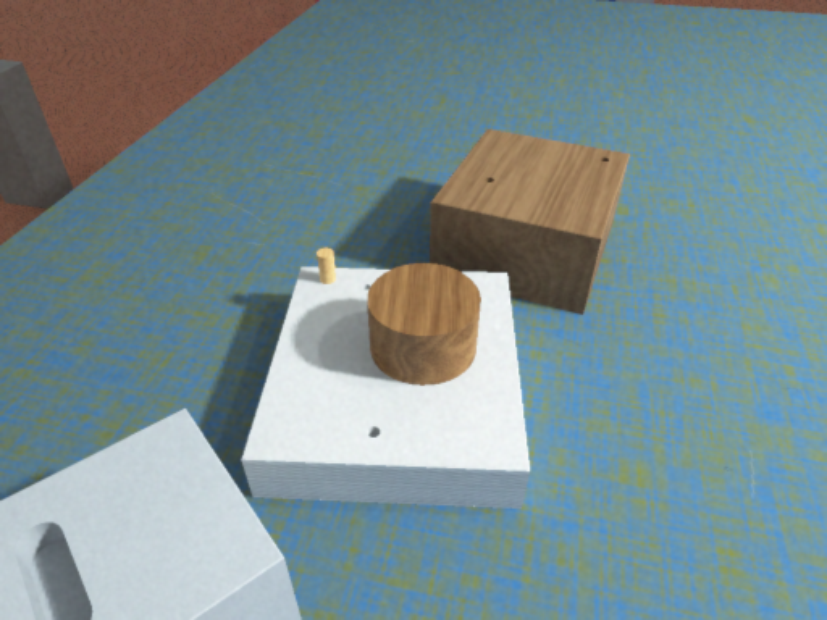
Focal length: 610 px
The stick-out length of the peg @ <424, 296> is 28 mm.
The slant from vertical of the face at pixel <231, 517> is 90 degrees.
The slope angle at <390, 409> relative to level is 0 degrees.
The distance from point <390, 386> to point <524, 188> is 141 mm.
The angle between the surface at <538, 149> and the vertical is 90 degrees.
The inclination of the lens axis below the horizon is 41 degrees.
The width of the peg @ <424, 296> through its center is 46 mm.
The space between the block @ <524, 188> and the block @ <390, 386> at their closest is 13 mm.
